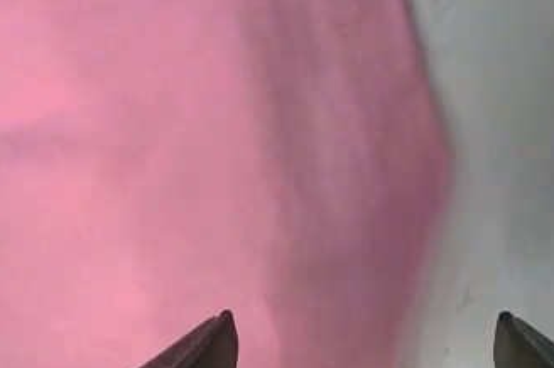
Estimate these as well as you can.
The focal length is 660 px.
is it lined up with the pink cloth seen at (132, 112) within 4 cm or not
no
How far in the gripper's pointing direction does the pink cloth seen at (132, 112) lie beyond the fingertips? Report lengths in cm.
6.7
